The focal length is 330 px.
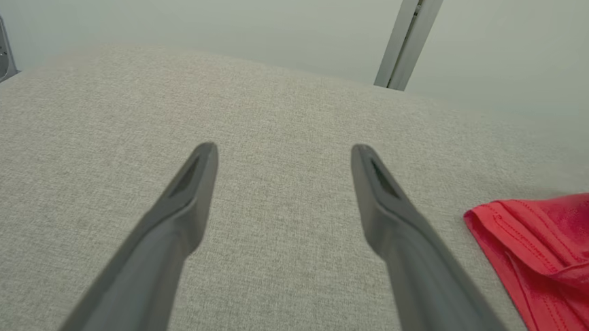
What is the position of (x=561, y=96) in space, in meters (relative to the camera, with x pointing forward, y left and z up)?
(0.770, -0.614, 0.159)

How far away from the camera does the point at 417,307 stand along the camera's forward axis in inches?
2.67

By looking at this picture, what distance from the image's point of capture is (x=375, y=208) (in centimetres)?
8.5

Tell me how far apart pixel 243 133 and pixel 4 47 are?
3.127 feet

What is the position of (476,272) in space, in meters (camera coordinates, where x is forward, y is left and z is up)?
(0.246, -0.128, -0.075)

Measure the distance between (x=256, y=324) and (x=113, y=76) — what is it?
325 millimetres

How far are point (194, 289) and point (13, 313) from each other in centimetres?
9.8

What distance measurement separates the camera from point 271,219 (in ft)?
0.808

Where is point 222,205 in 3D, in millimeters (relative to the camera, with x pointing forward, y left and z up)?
(247, 54, -29)

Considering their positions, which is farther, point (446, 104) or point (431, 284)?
point (446, 104)

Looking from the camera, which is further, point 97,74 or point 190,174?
point 97,74

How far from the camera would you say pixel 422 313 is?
6.6 centimetres

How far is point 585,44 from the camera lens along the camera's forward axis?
0.694m

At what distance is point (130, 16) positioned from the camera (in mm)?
744

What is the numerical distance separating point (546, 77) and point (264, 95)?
711 millimetres

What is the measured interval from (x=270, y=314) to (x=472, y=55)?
29.41 inches

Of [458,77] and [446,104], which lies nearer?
[446,104]

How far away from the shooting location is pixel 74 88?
0.339m

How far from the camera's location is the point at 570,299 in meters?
0.224

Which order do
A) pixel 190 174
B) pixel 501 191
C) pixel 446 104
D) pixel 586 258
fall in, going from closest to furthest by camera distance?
pixel 190 174
pixel 586 258
pixel 501 191
pixel 446 104

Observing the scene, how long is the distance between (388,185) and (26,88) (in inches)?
16.07

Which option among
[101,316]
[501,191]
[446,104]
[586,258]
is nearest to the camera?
[101,316]

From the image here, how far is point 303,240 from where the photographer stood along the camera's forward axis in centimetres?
23.9
